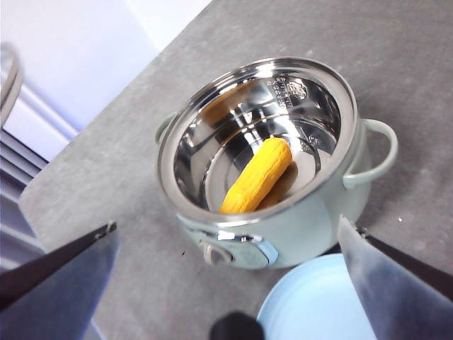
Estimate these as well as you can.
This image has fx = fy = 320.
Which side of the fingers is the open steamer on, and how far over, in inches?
right by 2
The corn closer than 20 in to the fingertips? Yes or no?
yes
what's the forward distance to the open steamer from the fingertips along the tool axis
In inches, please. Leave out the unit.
6
